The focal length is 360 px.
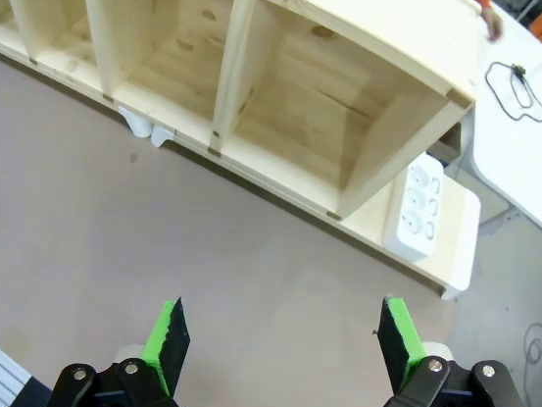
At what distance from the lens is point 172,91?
0.503m

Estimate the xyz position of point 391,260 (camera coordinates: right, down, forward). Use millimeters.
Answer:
(198, 93, 559)

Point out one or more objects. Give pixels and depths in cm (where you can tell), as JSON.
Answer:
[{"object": "white table", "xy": [540, 163], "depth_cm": 82.8}, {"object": "thin black cable", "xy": [513, 90]}]

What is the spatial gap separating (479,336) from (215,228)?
5.650 feet

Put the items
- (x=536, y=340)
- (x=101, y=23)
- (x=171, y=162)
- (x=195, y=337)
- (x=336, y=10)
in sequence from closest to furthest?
(x=336, y=10) → (x=101, y=23) → (x=195, y=337) → (x=171, y=162) → (x=536, y=340)

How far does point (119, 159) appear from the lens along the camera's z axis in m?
0.517

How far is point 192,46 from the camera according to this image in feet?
1.792

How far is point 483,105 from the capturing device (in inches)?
33.17

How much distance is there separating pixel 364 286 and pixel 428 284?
12.9 centimetres

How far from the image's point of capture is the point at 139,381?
3.35 inches

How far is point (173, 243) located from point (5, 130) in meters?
0.372

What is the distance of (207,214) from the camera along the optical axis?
1.698 feet

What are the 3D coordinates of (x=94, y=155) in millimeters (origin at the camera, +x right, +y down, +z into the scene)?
(-277, -76, 510)

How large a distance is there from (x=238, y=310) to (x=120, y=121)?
1.168ft

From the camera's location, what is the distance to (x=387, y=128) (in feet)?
1.413

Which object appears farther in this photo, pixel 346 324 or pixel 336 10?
pixel 346 324

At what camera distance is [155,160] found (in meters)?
0.531

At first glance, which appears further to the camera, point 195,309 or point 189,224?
point 189,224
